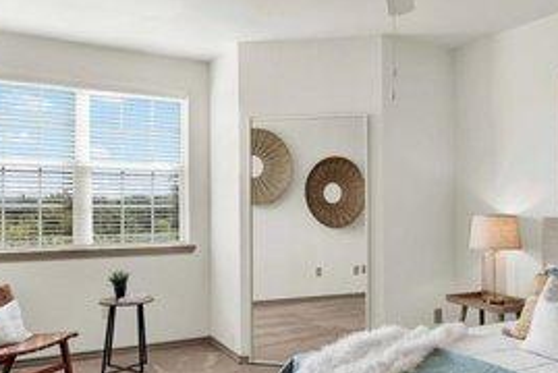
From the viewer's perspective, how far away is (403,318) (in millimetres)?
4695

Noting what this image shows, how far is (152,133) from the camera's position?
5548mm

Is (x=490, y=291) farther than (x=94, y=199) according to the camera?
No

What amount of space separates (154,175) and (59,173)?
0.77 metres

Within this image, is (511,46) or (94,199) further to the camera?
(94,199)

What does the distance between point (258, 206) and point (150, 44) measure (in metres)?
1.61

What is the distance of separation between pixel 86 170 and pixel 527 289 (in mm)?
3723

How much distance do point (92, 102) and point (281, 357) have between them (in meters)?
2.67

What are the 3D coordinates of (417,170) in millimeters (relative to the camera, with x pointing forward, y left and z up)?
(4814, -1159, 126)

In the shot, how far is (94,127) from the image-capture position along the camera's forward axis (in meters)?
5.33

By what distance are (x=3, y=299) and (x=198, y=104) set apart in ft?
7.47

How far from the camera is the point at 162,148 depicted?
559 cm

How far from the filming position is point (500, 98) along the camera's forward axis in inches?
176

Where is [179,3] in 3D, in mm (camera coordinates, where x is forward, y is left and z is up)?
(4112, 632, 1206)

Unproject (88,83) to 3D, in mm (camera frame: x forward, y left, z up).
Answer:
(5256, 1551, 844)

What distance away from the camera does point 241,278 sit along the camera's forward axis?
4.94m

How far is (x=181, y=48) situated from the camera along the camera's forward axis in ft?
17.4

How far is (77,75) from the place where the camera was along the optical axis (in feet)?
17.2

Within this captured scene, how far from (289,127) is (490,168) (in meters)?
1.71

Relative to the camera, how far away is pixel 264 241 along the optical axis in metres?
5.12

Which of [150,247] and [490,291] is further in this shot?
[150,247]
